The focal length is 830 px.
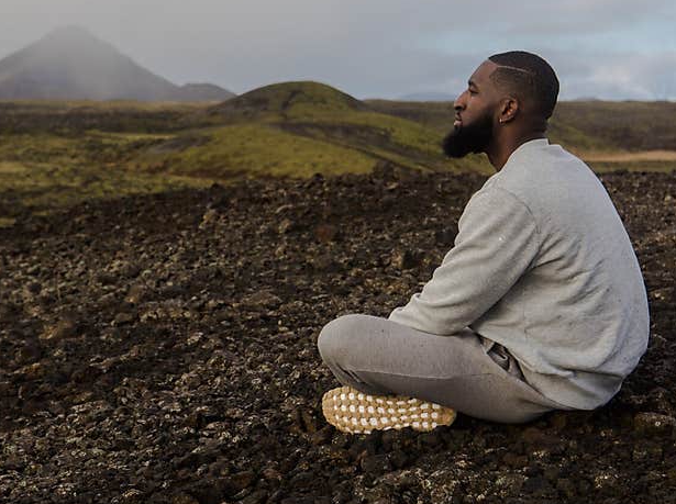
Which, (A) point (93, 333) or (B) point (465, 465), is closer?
(B) point (465, 465)

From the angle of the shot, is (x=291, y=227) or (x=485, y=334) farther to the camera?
(x=291, y=227)

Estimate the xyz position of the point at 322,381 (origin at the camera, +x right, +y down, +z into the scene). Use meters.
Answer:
(-0.10, 0.88, 5.64)

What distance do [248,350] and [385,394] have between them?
233cm

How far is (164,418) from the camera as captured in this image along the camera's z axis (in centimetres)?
548

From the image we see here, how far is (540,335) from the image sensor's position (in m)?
3.81

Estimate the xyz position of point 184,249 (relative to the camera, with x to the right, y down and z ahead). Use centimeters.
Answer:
(-188, -3, 1011)

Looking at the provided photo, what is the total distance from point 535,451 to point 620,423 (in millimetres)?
569

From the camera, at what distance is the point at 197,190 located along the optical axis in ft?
43.9

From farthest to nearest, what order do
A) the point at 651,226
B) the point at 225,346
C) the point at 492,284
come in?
the point at 651,226
the point at 225,346
the point at 492,284

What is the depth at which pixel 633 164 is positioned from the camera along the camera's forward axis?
41.9 meters

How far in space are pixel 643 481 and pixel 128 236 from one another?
28.2 feet

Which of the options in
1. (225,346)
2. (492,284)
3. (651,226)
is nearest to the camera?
(492,284)

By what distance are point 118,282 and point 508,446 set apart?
240 inches

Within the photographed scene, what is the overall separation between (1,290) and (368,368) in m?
6.99

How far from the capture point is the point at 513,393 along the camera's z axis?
3991mm

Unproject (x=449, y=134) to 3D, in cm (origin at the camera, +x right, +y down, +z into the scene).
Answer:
(55, -58, 410)

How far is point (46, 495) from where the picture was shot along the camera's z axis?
183 inches

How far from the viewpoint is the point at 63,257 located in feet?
35.3

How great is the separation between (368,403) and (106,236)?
25.6 feet

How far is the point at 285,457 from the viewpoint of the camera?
177 inches

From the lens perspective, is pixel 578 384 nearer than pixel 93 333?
Yes

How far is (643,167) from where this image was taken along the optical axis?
35627 mm
